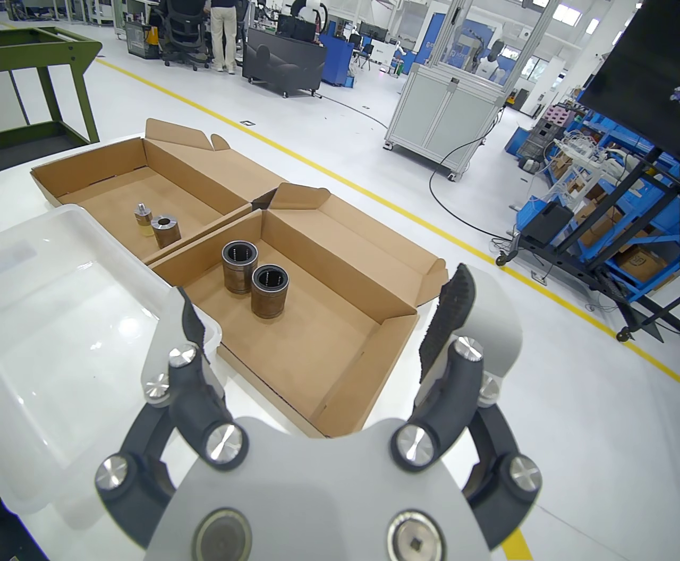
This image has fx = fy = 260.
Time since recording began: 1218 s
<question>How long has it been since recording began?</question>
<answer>It has been 1218 seconds since recording began.</answer>
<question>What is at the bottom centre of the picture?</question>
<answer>It is a grey robotic gripper with two fingers.</answer>
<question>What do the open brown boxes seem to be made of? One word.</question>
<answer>Cardboard</answer>
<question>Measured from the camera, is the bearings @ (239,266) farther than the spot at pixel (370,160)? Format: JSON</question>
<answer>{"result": false}</answer>
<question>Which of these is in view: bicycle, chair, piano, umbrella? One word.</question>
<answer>Chair</answer>
